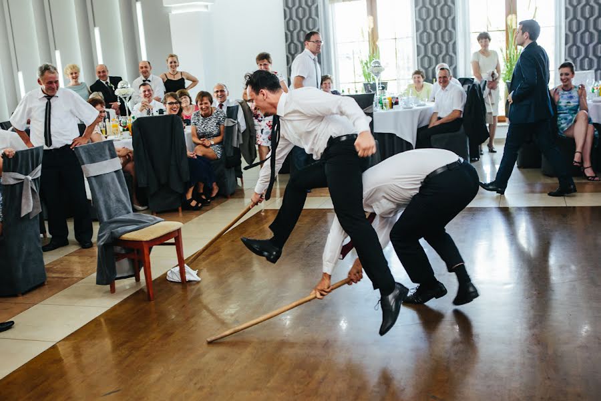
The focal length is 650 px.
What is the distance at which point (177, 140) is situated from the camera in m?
6.27

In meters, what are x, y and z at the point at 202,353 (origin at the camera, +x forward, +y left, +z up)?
(3.12, 0.47, -0.73)

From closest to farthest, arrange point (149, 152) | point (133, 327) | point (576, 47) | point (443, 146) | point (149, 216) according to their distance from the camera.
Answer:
1. point (133, 327)
2. point (149, 216)
3. point (149, 152)
4. point (443, 146)
5. point (576, 47)

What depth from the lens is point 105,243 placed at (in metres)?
3.95

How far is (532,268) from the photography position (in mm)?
3947

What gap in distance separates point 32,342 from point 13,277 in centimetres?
86

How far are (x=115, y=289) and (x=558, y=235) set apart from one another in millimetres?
3037

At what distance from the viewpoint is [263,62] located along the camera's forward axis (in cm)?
752

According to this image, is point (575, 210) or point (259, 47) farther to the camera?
point (259, 47)

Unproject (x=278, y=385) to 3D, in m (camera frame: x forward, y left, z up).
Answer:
(2.75, 0.09, -0.78)

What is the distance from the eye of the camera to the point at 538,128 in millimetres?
5777

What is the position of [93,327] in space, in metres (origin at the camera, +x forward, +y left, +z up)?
(3.56, 1.13, -0.69)

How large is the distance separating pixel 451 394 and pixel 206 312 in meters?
1.58

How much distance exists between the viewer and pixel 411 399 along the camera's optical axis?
2.54 m

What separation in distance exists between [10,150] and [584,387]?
11.4ft

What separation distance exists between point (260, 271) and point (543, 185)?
3.33 metres

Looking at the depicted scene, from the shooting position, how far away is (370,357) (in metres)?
2.94

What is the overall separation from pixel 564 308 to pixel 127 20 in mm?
9287

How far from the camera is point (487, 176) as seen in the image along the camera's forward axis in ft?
22.6

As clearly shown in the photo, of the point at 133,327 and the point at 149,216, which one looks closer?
the point at 133,327

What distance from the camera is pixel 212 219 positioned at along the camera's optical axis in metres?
5.98

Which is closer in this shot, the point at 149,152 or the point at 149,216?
the point at 149,216

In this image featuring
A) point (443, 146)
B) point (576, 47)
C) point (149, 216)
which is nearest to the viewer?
point (149, 216)
